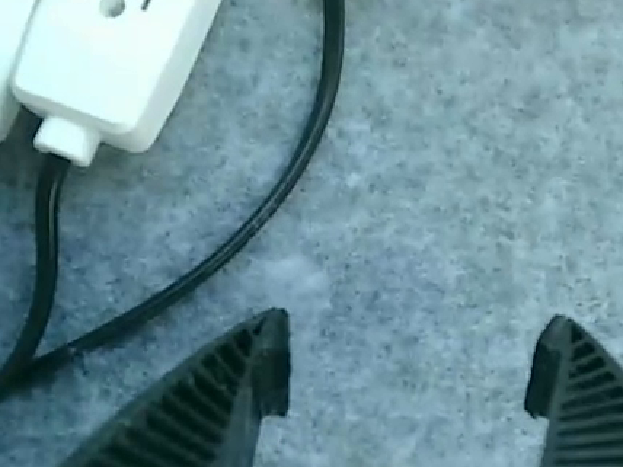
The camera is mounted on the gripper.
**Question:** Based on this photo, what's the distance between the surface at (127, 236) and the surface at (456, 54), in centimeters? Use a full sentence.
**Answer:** The Euclidean distance from the surface at (127, 236) to the surface at (456, 54) measures 9.2 centimeters.

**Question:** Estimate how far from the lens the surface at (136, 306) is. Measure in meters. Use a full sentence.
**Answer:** The surface at (136, 306) is at a depth of 0.145 meters.

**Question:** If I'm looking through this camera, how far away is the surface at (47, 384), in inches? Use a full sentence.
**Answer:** The camera sees the surface at (47, 384) at a depth of 5.6 inches.

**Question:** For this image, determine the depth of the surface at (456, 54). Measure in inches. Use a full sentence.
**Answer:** The surface at (456, 54) has a depth from the camera of 6.5 inches.

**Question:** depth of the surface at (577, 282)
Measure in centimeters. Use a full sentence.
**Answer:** The camera sees the surface at (577, 282) at a depth of 15.5 centimeters.

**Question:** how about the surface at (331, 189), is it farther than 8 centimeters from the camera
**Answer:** yes

